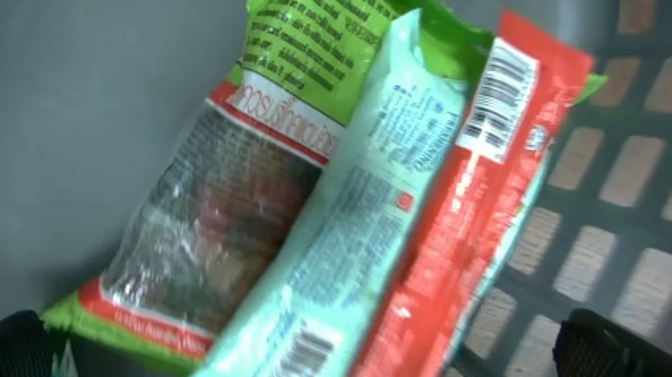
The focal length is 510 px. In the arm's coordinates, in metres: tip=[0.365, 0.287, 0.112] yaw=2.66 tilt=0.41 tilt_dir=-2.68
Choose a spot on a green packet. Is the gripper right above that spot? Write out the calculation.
Green packet: at (215, 216)
Where the gripper would land: (248, 235)
Offset right in the image ≈ -0.010 m
Offset up in the image ≈ 0.007 m
Image right, in the arm's axes = (cos(yaw), sin(yaw)) = (cos(2.66), sin(2.66)) = (-0.886, 0.463)
Image up, in the arm's axes = (-sin(yaw), cos(yaw)) = (-0.463, -0.886)
Move = offset right × image right + offset up × image up = -0.010 × (-0.886, 0.463) + 0.007 × (-0.463, -0.886) = (0.006, -0.011) m
Target = tip + move = (0.365, 0.287) + (0.006, -0.011) = (0.371, 0.276) m
Distance to move = √(0.006² + (-0.011)²) = 0.013 m
Lined up (within 0.02 m)? 0.013 < 0.02, so yes
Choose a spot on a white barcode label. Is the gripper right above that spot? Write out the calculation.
White barcode label: at (505, 89)
Where the gripper would land: (248, 235)
Offset right in the image ≈ 0.069 m
Offset up in the image ≈ 0.046 m
Image right, in the arm's axes = (cos(yaw), sin(yaw)) = (cos(2.66), sin(2.66)) = (-0.886, 0.463)
Image up, in the arm's axes = (-sin(yaw), cos(yaw)) = (-0.463, -0.886)
Move = offset right × image right + offset up × image up = 0.069 × (-0.886, 0.463) + 0.046 × (-0.463, -0.886) = (-0.082, -0.009) m
Target = tip + move = (0.365, 0.287) + (-0.082, -0.009) = (0.283, 0.278) m
Distance to move = √((-0.082)² + (-0.009)²) = 0.082 m
Lined up (within 0.02 m)? 0.082 ≥ 0.02, so no
